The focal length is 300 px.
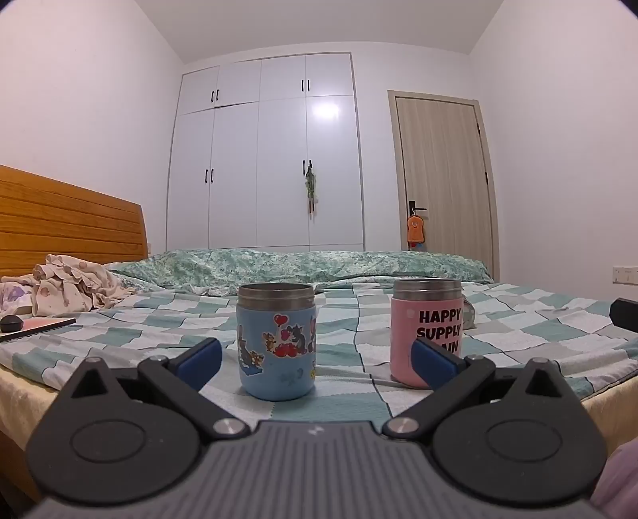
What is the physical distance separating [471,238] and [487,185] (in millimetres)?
524

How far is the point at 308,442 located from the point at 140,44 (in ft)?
9.448

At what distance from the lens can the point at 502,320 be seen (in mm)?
525

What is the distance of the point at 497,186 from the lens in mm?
2294

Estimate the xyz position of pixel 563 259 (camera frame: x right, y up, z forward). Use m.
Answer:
(1.627, 0.047, 1.487)

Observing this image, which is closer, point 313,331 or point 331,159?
point 313,331

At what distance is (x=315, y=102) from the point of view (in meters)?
2.373

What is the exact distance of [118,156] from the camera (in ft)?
5.607

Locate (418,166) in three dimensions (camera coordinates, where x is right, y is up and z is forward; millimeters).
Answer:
(843, 848, 2338)

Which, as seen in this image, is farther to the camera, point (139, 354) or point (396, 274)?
point (396, 274)

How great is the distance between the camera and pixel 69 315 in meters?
0.597

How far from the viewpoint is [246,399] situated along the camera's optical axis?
268 millimetres

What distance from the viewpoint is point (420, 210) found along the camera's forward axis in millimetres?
2340

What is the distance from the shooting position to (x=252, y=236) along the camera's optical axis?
240.9 centimetres

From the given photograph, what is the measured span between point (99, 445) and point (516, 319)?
0.650 m

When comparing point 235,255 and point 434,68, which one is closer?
point 235,255

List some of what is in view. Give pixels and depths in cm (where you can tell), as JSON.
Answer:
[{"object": "blue cartoon cup", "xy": [276, 342], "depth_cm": 26.6}, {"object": "wooden headboard", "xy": [60, 220]}, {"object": "bed", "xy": [518, 319], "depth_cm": 50.3}, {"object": "flat book", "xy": [36, 325]}, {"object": "rolled green quilt", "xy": [299, 267], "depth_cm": 124.6}, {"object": "door", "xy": [443, 175], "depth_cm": 232.8}]

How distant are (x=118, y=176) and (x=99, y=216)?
444 mm
